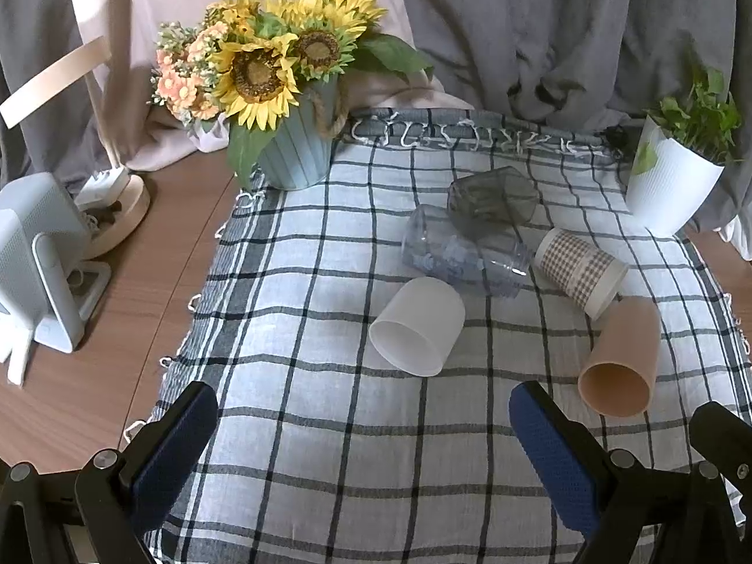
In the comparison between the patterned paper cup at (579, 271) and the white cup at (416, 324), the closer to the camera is the white cup.
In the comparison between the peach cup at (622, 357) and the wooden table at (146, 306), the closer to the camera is the peach cup.
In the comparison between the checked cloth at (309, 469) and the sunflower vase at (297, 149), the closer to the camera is the checked cloth.
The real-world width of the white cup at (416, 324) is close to 0.06 m.
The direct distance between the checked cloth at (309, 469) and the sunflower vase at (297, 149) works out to 0.36 m.
